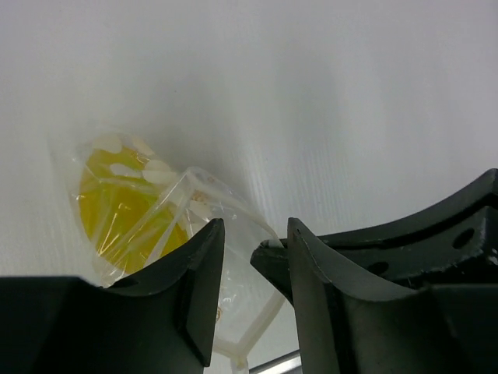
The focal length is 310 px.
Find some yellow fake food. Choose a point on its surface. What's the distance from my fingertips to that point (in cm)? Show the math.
Where the fingertips would meet: at (254, 226), depth ≈ 14.9 cm
Yellow fake food: at (117, 198), depth ≈ 22.9 cm
Forward = object depth − fingertip depth = 22.9 − 14.9 = 8.0 cm
Right of the fingertips ≈ -10.4 cm
Down from the fingertips ≈ -1.1 cm
Distance = √(forward² + right² + down²) = √(8.0² + (-10.4)² + (-1.1)²) = 13.2 cm
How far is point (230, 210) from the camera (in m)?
0.265
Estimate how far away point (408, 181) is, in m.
0.333
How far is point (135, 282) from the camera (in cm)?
7.4
